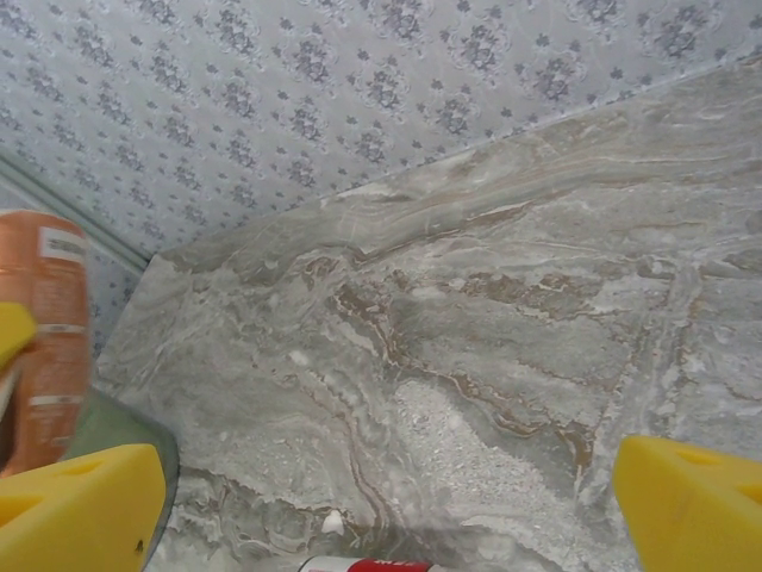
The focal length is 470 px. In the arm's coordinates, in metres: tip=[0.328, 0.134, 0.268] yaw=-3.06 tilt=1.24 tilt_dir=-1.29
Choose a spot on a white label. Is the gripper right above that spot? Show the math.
White label: at (62, 244)
Spot straight below the gripper: below the image
Error right in the image ≈ -0.153 m
Error up in the image ≈ 0.122 m
Image right, in the arm's axes = (cos(yaw), sin(yaw)) = (cos(-3.06), sin(-3.06)) = (-0.997, -0.082)
Image up, in the arm's axes = (-sin(yaw), cos(yaw)) = (0.082, -0.997)
Move = error right × image right + error up × image up = -0.153 × (-0.997, -0.082) + 0.122 × (0.082, -0.997) = (0.163, -0.109) m
Goal = tip + move = (0.328, 0.134) + (0.163, -0.109) = (0.491, 0.025) m
Distance to move = √(0.163² + (-0.109)²) = 0.196 m
Lined up (within 0.02 m)? 0.196 ≥ 0.02, so no
